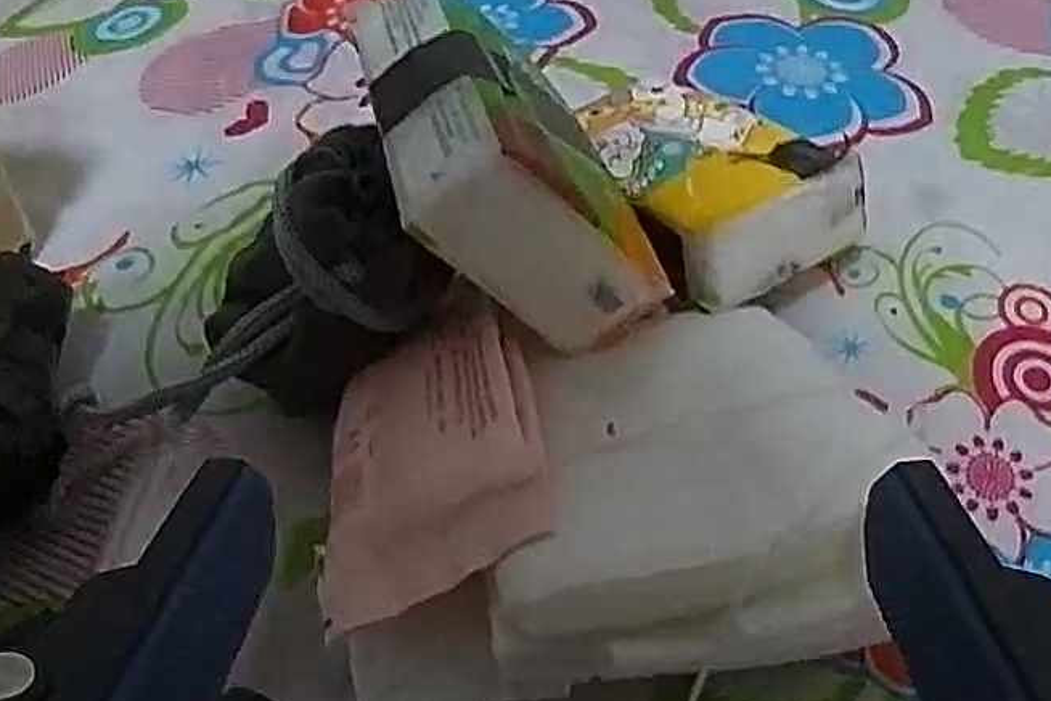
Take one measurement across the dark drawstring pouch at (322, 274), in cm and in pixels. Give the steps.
Physical span ≈ 3.5 cm
Edges: (270, 222), (394, 346)
Span in pixels = √((394 - 270)² + (346 - 222)²) = 175 px
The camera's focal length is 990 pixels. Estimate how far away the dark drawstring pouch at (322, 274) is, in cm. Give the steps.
Distance from the camera = focal length × physical span / span in pixels = 990 × 3.5 / 175 = 19.8 cm
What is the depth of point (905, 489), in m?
0.105
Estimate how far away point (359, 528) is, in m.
0.154
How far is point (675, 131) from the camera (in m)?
0.235
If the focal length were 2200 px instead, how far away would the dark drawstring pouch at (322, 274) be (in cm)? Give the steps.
Distance from the camera = focal length × physical span / span in pixels = 2200 × 3.5 / 175 = 44.0 cm
